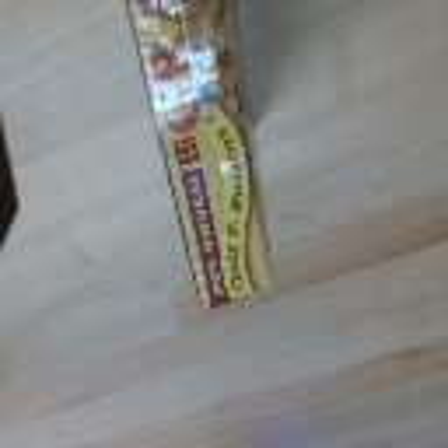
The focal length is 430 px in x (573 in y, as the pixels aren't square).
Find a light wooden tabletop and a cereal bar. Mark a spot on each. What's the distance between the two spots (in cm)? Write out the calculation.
Light wooden tabletop: pixel (358, 159), depth ~ 31.6 cm
Cereal bar: pixel (215, 166), depth ~ 17.8 cm
Offset in the image plane ~ 10.3 cm
Depth offset = 31.6 - 17.8 = 13.8 cm
Total distance = sqrt(offset in the image plane**2 + depth offset**2) = sqrt(10.3**2 + 13.8**2) = 17.2 cm
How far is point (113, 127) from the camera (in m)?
0.306
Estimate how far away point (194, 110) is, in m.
0.168
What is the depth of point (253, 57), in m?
0.287
